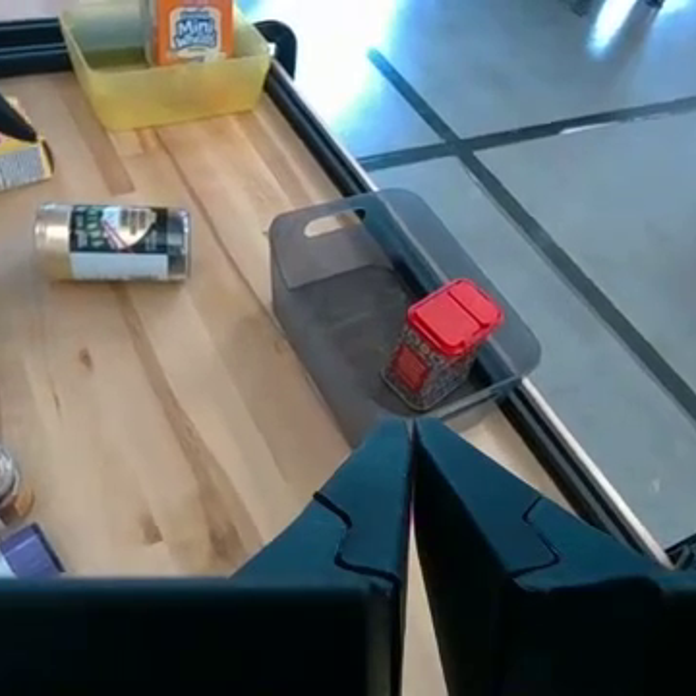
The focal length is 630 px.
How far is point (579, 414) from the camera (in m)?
1.627
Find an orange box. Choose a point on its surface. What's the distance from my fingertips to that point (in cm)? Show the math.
Where the fingertips would meet: at (422, 454), depth: about 10.9 cm
Orange box: at (203, 41), depth: about 61.7 cm
Forward = object depth - fingertip depth = 61.7 - 10.9 = 50.8 cm
Right of the fingertips: about -16.6 cm
Down from the fingertips: about -32.0 cm
Distance = sqrt(forward^2 + right^2 + down^2) = sqrt(50.8^2 + (-16.6)^2 + (-32.0)^2) = 62.3 cm
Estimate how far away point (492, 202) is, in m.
2.088
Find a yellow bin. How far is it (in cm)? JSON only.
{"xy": [140, 95], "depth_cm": 59.9}
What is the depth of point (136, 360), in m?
0.473
